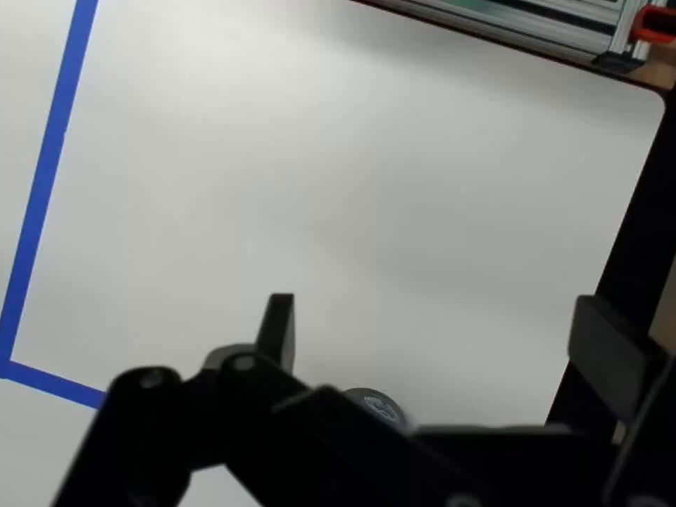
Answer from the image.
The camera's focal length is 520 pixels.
What is the depth value of the surface at (54, 84)? No need to be exact.

Maybe 23 inches.

the depth at the surface at (508, 184)? No need to be exact.

Looks like 21 inches.

How much distance separates the camera from the surface at (653, 131)? No need to be exact.

It's about 21 inches away.

Can you estimate how far the surface at (548, 152) is from the surface at (439, 277)? No need to be exact.

About 7 inches apart.

